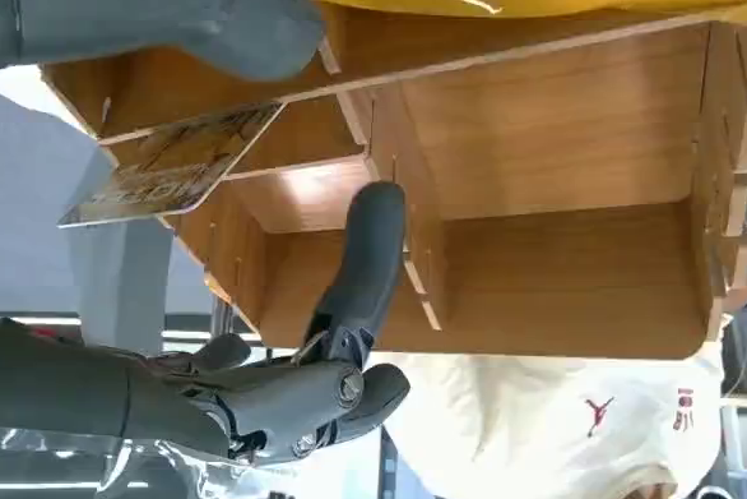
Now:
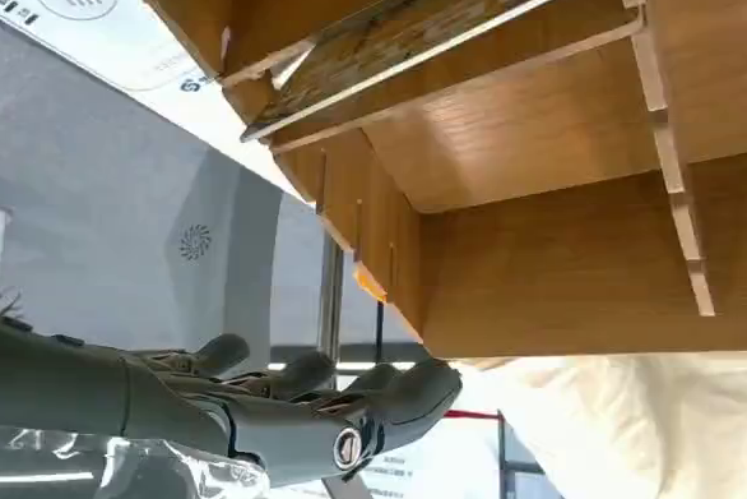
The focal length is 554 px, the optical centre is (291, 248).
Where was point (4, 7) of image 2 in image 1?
out of view
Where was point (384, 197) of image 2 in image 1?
[235, 220]
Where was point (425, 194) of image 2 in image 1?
[269, 219]
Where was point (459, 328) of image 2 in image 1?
[285, 325]
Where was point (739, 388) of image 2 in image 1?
[544, 370]
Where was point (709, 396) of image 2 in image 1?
[522, 376]
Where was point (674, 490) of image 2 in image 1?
[487, 452]
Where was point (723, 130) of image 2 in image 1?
[463, 201]
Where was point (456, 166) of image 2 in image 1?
[292, 202]
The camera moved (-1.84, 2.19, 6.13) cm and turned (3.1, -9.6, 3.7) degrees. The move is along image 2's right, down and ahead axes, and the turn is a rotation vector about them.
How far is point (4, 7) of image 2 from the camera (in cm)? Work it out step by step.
Same point in image 1: out of view, so can't triangulate
Depth by eye ≈ 20.8 cm
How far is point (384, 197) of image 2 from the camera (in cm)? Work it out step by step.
Same point in image 1: (235, 220)
Lens distortion: small
Corrected for the turn = (235, 220) rotated by (-3.1, 9.6, -3.7) degrees = (327, 251)
Shift in x = 327 - 384 = -57 px
Pixels from centre = 327 - 291 = 36 px
Depth = (focal length · move right - pixels from centre · move ahead) / shift = (554 · (-1.84) - 36 · 6.13) / (-57) = (-1019.36 - 220.68) / (-57) = -1240.04 / (-57) = 21.8 cm
